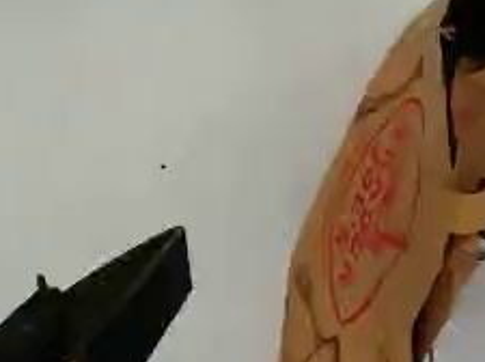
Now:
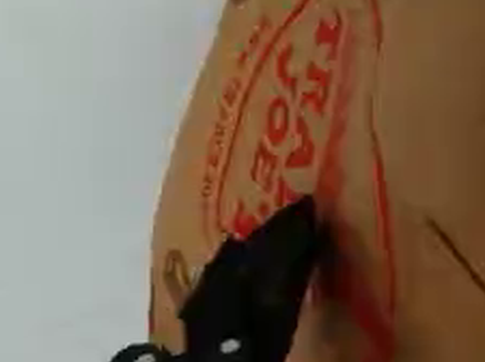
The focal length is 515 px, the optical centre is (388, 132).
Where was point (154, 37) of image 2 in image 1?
[306, 143]
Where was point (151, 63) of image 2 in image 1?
[303, 158]
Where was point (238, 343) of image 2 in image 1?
on the gripper
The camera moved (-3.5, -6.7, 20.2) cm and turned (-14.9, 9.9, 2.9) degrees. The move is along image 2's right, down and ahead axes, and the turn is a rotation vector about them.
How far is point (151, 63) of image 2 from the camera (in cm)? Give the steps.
In image 1: (303, 158)
Lens distortion: small
With the camera's turn undone = (303, 158) rotated by (14.9, -9.9, -2.9) degrees = (203, 27)
Disparity in x = 203 - 151 = 52 px
Pixels from centre = 203 - 388 = -185 px
Depth = (focal length × move right - pixels from centre × move ahead) / disparity = (515 × (-3.5) - (-185) × 20.2) / 52 = (-1802.5 - (-3737)) / 52 = 1934.5 / 52 = 37.2 cm
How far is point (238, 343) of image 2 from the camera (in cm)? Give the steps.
In image 1: it moves with the camera, so can't triangulate
Estimated depth ≈ 12.1 cm
